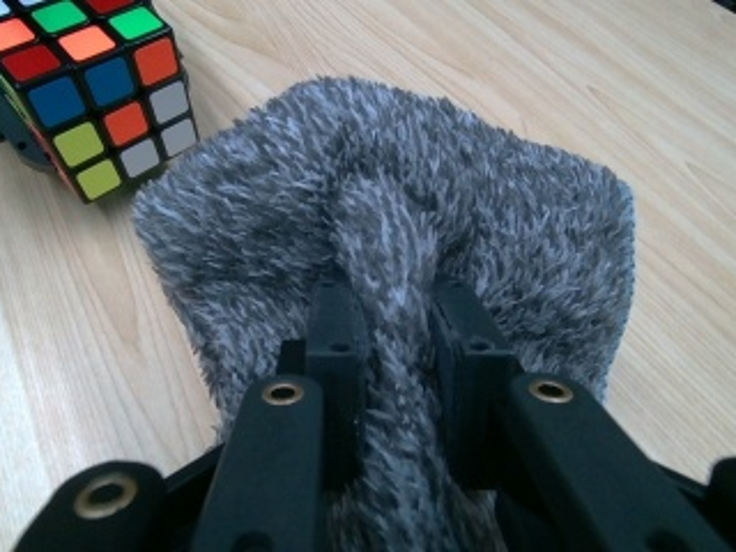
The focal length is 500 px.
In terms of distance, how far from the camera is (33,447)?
0.526 ft

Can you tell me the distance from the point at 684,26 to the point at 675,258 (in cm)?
23.5

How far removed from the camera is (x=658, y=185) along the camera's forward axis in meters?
0.271

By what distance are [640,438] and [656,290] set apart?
0.240 feet

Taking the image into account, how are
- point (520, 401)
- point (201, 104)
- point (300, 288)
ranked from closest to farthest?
1. point (520, 401)
2. point (300, 288)
3. point (201, 104)

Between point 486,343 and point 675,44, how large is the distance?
0.385 m

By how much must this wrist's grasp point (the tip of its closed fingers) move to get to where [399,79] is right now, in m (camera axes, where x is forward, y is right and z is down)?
(0.186, 0.014, -0.124)

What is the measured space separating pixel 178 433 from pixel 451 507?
0.400 ft

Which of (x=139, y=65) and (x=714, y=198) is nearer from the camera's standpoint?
(x=139, y=65)

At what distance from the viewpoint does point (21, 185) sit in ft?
0.724

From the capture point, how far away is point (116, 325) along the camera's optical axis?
18.8 cm

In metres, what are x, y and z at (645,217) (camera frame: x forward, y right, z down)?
(0.256, 0.139, -0.029)

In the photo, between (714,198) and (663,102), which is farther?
(663,102)

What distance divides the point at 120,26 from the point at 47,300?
0.107 metres

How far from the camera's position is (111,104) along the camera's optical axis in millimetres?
175

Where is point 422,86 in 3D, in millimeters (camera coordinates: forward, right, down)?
(297, 32, -112)

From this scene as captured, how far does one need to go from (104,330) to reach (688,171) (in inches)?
11.92

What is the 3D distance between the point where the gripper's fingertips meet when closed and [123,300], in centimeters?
13.0

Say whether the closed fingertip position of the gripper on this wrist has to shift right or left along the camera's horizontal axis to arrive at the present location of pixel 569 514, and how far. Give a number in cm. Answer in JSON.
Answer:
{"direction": "right", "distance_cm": 1.7}

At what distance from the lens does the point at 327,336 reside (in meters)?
0.077

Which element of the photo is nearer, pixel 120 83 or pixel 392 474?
pixel 392 474

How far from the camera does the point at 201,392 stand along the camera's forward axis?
178 mm

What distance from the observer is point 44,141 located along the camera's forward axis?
0.167m

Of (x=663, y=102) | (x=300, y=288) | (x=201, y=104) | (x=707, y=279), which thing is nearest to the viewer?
(x=300, y=288)

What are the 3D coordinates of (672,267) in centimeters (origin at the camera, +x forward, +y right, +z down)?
(23.9, 14.2, -0.4)

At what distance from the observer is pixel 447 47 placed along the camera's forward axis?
324mm

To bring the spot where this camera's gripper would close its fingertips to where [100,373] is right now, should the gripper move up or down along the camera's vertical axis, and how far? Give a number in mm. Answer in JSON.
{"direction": "down", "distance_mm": 29}
